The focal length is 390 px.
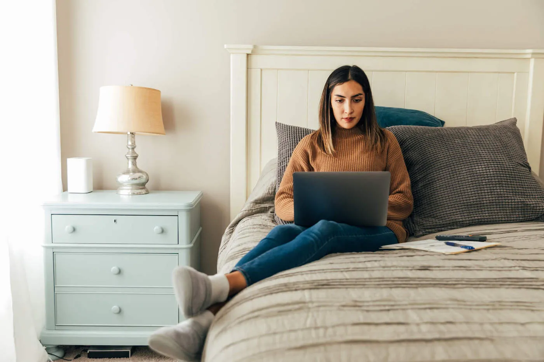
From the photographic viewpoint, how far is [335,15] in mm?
2096

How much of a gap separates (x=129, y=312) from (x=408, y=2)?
82.7 inches

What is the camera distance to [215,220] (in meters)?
2.21

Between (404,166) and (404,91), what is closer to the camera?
(404,166)

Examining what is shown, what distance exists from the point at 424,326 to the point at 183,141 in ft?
5.66

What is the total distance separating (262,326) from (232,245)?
0.65 metres

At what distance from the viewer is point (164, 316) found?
5.88ft

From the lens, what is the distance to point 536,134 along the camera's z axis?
6.78 ft

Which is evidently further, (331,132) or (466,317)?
(331,132)

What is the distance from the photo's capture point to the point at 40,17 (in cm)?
192

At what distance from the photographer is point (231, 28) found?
2.10 meters

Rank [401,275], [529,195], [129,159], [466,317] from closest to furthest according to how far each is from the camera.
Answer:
[466,317] < [401,275] < [529,195] < [129,159]

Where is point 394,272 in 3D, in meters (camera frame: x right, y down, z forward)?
(0.27, 0.20, 0.88)

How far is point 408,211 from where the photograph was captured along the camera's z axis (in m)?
1.42

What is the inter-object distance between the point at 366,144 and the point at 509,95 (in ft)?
3.58

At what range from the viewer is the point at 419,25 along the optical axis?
2.11 metres

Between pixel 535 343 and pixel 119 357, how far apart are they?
1693mm

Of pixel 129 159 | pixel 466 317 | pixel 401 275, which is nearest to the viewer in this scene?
pixel 466 317

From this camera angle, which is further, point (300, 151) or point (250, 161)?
point (250, 161)

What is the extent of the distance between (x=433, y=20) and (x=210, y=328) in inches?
79.4

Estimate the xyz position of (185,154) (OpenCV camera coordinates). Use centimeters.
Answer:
(-47, -15, 217)

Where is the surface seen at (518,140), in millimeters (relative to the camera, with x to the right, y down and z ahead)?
(1053, -174, 1679)

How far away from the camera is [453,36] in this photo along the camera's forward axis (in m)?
2.12
